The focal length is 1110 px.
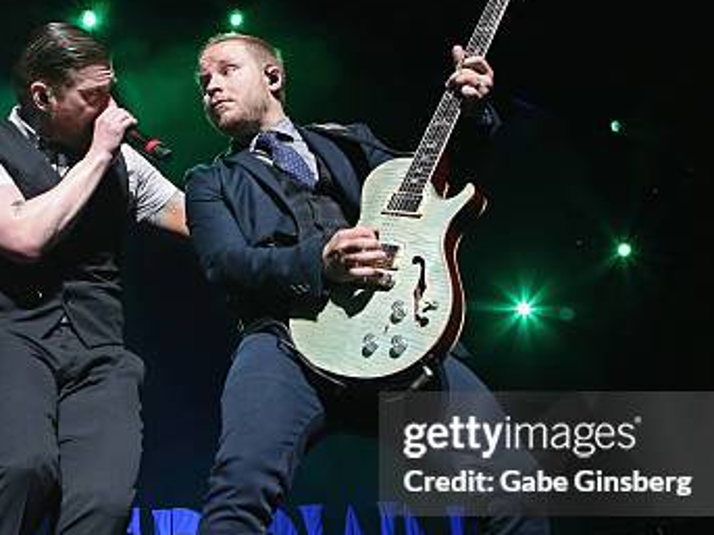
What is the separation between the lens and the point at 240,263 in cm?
289

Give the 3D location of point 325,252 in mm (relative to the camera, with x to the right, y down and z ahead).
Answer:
(-80, -37, 2808)

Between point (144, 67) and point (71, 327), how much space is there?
4.59m

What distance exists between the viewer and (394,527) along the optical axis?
8.44 m

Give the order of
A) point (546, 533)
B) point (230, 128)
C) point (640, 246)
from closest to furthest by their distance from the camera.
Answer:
1. point (546, 533)
2. point (230, 128)
3. point (640, 246)

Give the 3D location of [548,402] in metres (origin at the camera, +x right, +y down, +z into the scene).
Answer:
(1.35, 0.96, 7.92)

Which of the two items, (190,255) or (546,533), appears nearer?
(546,533)

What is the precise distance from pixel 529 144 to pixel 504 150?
0.20 meters

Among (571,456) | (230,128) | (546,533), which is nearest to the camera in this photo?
(546,533)

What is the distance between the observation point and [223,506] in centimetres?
260

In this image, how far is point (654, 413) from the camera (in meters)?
7.23

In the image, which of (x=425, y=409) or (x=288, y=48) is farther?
(x=288, y=48)

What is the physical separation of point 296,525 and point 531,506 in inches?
228

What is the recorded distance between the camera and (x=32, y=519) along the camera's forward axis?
2624 millimetres

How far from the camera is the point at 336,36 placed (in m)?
7.02

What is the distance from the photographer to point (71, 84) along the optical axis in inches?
124

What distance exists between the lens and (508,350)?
8672 millimetres

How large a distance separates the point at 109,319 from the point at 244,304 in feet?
1.23

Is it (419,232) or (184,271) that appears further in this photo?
(184,271)

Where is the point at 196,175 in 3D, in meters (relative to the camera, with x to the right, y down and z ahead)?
(-0.46, -0.26, 3.18)

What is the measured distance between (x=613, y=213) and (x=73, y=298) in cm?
555

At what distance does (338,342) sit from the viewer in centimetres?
285

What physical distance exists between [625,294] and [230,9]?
3.37 m
